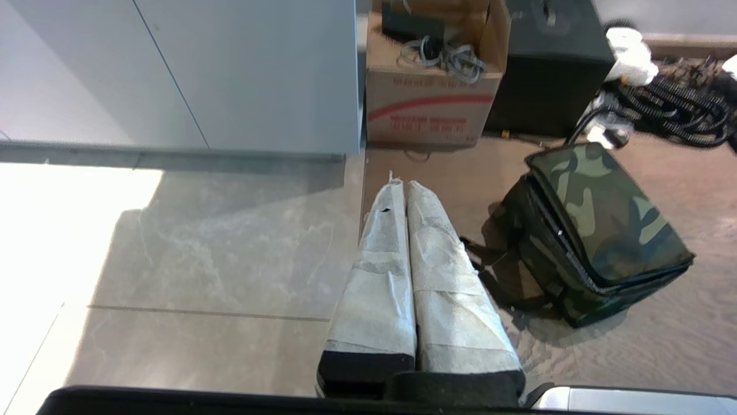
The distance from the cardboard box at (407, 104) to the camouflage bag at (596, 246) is 494 millimetres.
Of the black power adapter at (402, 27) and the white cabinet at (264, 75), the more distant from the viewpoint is the black power adapter.
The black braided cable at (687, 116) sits 1010 millimetres from the camera.
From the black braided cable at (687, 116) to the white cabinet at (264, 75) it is 1104 millimetres.
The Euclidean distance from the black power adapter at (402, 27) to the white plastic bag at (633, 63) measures 648 millimetres.
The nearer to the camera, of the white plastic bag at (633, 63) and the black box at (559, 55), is the black box.
